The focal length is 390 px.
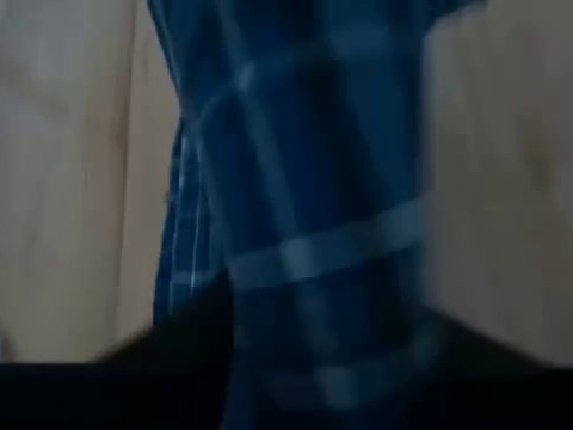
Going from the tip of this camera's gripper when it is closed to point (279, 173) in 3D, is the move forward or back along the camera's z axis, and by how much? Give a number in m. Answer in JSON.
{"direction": "back", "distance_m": 0.026}

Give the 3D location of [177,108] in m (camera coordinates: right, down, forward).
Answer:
(-0.071, -0.070, 0.251)

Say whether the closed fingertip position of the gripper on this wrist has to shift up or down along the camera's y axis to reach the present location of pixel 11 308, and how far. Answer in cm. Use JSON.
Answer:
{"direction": "down", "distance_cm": 4.0}

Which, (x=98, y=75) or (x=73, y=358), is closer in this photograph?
(x=73, y=358)

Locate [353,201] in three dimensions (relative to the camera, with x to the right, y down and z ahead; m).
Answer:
(0.014, -0.003, 0.083)

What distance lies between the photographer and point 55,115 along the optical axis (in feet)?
0.902

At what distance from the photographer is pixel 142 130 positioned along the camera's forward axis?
25.2 cm

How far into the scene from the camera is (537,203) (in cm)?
18.6

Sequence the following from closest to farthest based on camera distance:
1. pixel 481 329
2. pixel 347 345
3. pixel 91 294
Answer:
pixel 347 345 → pixel 481 329 → pixel 91 294

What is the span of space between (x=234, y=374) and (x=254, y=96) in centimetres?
6.1

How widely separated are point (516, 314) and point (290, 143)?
0.146 meters

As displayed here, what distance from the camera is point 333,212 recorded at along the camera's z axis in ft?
0.271

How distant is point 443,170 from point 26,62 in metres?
0.321

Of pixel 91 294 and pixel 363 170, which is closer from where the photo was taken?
pixel 363 170

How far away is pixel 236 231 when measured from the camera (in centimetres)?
8.7

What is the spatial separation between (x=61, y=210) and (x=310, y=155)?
0.225 m

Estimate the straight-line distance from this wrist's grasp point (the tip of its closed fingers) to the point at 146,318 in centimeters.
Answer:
13.6

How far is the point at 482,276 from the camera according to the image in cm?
18.2

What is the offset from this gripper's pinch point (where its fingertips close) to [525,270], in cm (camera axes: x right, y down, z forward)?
(10.2, 0.5, 6.9)

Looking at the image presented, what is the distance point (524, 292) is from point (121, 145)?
240 millimetres

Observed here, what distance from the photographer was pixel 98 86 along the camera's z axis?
0.897ft

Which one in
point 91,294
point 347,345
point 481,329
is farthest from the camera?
point 91,294

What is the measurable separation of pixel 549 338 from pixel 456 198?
7.0 cm

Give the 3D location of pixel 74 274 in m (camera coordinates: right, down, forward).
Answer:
(-0.131, 0.036, 0.231)

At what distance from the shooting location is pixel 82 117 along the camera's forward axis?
0.880 feet

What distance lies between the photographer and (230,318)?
81 mm
